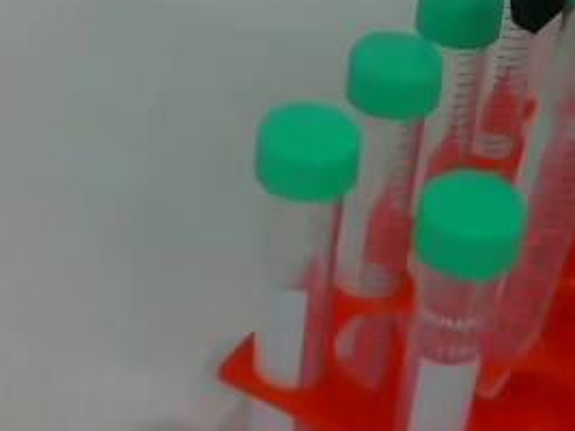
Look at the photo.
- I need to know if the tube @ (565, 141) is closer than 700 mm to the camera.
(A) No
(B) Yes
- B
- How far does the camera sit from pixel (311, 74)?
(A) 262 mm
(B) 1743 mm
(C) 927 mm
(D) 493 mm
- D
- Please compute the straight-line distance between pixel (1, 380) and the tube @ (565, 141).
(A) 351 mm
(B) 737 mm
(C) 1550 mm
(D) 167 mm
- D
